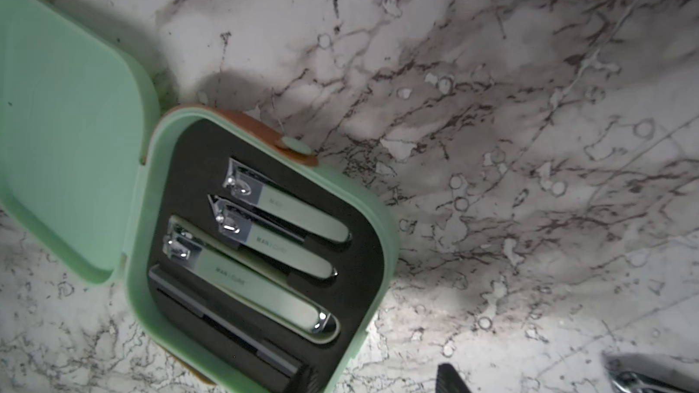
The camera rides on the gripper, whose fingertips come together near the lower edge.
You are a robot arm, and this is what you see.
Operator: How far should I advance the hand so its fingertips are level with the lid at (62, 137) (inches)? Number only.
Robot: 3
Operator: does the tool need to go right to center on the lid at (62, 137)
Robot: no
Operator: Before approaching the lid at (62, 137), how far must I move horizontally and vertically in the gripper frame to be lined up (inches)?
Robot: left: 6, then up: 2
